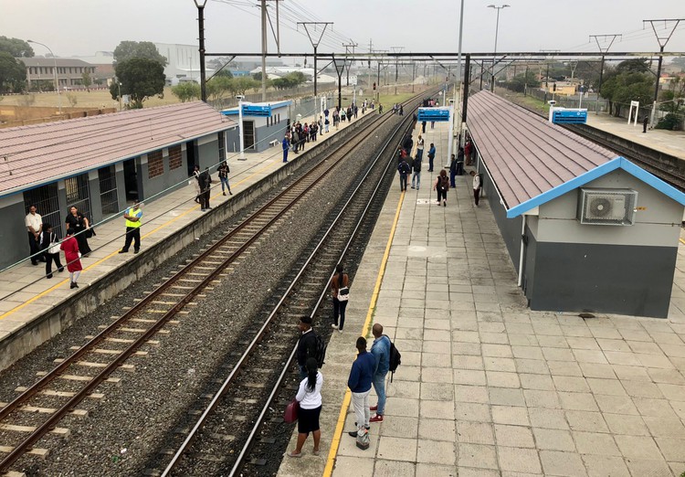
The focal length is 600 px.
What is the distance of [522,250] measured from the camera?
13414 mm

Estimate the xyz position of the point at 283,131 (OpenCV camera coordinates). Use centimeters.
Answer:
(-392, -713, 3997)

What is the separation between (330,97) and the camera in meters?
69.0

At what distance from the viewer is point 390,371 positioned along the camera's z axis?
9.13 m

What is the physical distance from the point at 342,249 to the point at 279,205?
626 centimetres

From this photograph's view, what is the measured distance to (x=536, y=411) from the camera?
8.64 m

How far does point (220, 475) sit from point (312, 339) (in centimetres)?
211

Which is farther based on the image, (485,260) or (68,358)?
(485,260)

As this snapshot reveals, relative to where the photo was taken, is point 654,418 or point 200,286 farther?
point 200,286

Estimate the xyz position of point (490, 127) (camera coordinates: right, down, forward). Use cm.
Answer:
(615, -460, 2492)

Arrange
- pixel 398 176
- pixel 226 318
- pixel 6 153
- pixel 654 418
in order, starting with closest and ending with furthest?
pixel 654 418 < pixel 226 318 < pixel 6 153 < pixel 398 176

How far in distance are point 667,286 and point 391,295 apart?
5510 mm

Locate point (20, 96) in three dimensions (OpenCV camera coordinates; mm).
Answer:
(-42666, -18821, 79688)

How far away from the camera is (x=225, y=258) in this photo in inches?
658

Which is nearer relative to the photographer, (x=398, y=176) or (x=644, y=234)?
(x=644, y=234)

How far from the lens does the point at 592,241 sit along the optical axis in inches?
467

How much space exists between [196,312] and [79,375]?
119 inches

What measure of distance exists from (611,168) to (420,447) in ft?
21.6

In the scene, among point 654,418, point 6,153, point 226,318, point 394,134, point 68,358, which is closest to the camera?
point 654,418

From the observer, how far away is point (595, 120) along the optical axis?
58031mm

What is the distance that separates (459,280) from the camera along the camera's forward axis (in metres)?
14.3

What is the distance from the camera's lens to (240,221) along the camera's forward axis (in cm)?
2102

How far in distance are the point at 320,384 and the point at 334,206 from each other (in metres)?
16.4
